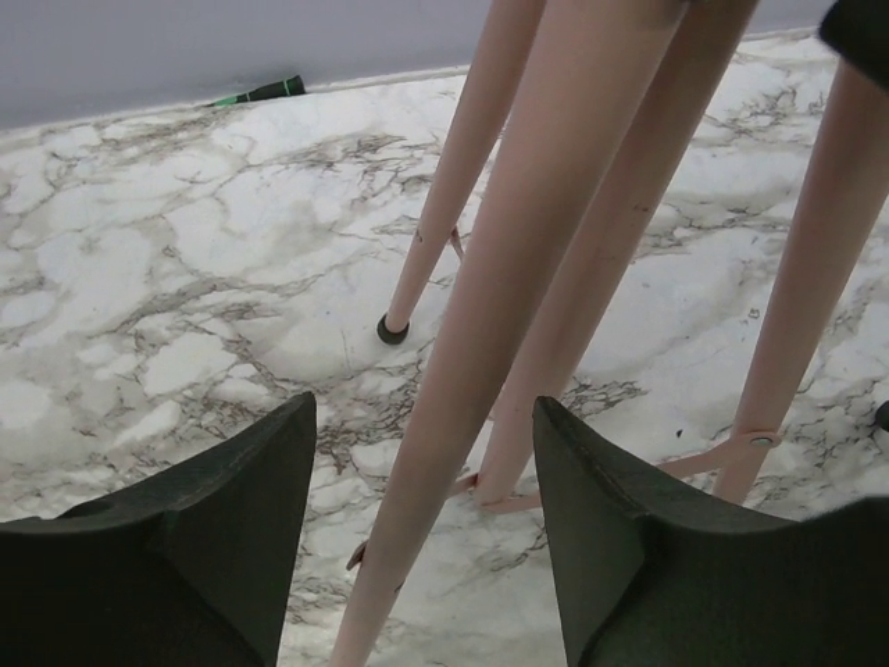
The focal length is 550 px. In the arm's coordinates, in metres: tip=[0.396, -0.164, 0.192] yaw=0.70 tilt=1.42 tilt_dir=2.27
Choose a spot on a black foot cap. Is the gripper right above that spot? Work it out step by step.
Black foot cap: at (391, 336)
Where the gripper would land: (433, 541)
Offset right in the image ≈ -0.029 m
Offset up in the image ≈ 0.124 m
Image right, in the arm's axes = (cos(yaw), sin(yaw)) = (cos(0.70), sin(0.70)) = (0.765, 0.644)
Image up, in the arm's axes = (-sin(yaw), cos(yaw)) = (-0.644, 0.765)
Move = offset right × image right + offset up × image up = -0.029 × (0.765, 0.644) + 0.124 × (-0.644, 0.765) = (-0.102, 0.076) m
Target = tip + move = (0.396, -0.164) + (-0.102, 0.076) = (0.294, -0.088) m
Length of the move = √((-0.102)² + 0.076²) = 0.127 m
Lined up (within 0.02 m)? 0.127 ≥ 0.02, so no
